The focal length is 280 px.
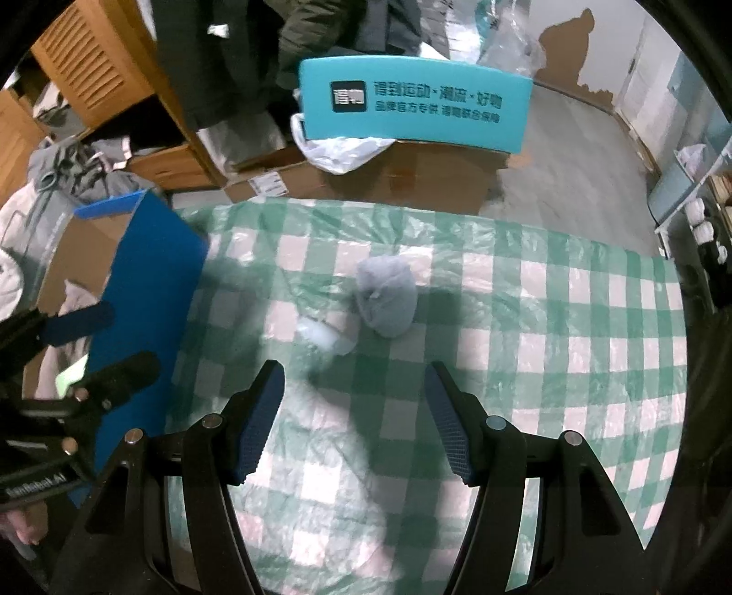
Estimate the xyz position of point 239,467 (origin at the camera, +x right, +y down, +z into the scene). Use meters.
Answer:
(-0.031, 0.046, 0.061)

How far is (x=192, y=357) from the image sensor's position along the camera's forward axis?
237mm

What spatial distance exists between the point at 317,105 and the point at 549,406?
1.544 ft

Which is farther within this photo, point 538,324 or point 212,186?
point 212,186

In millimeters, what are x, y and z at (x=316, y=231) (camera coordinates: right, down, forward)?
(-36, -62, 267)

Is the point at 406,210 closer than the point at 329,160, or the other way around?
the point at 406,210

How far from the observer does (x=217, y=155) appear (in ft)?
2.007

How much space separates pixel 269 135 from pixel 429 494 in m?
0.834

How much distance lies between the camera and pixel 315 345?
242 millimetres

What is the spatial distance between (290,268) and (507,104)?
1.238ft

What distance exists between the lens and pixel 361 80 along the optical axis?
0.308m

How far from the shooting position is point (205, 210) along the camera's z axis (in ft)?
0.983

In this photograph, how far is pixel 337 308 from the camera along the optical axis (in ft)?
0.820

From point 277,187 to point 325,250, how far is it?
1.493 ft

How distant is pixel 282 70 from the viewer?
0.308 meters

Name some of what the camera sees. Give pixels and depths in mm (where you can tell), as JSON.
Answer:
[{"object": "balled grey sock", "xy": [387, 298], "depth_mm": 208}, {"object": "cardboard box", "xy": [147, 284], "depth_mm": 200}, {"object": "wooden cabinet", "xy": [92, 69]}, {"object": "teal sign", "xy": [412, 105], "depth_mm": 328}, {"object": "green-and-white checked tablecloth", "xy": [549, 321], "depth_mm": 220}]

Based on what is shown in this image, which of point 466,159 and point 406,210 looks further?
point 466,159

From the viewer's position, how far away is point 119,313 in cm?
17.0
